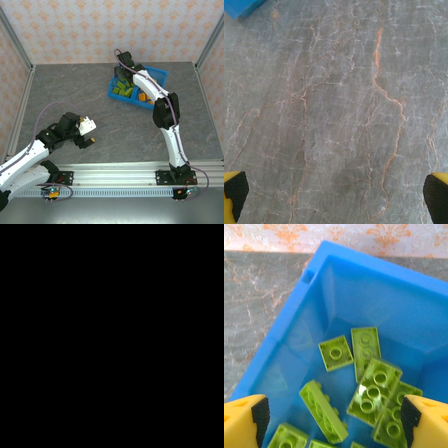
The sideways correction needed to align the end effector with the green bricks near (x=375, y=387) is 1.6 in to the right.
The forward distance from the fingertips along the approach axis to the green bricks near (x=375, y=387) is 3.0 in.
